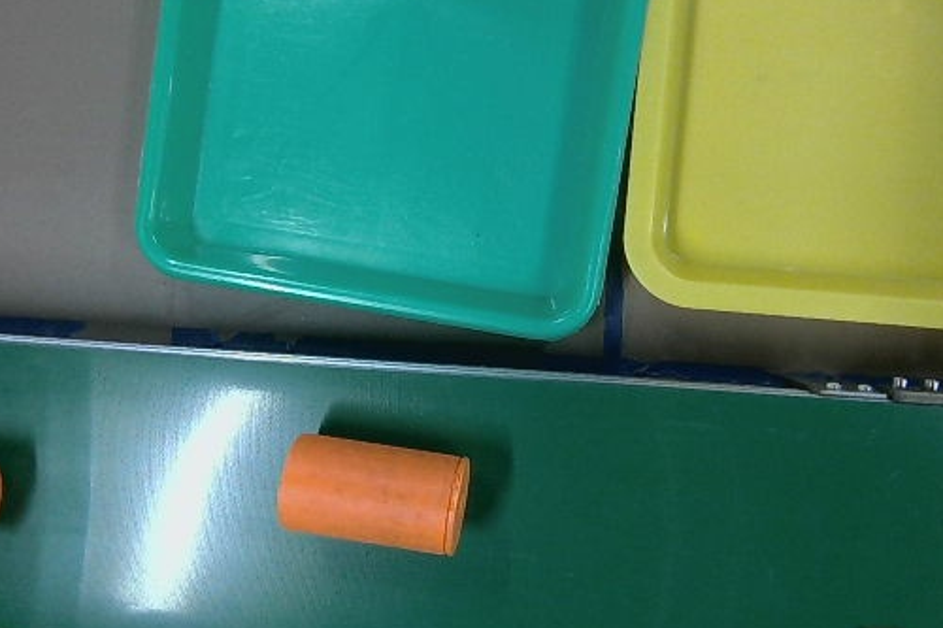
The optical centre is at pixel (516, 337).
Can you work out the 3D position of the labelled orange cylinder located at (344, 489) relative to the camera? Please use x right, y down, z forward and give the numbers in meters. -0.080, 0.070, 0.406
